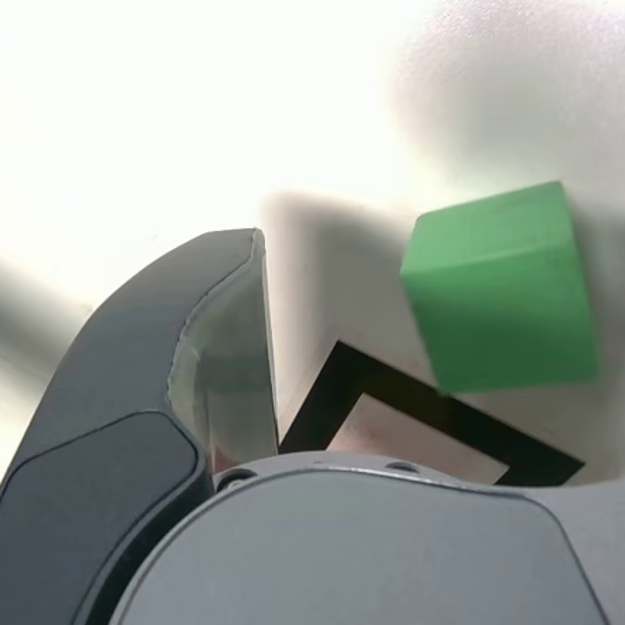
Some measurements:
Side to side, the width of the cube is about 3.9 cm.
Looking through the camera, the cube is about 13.2 cm away.
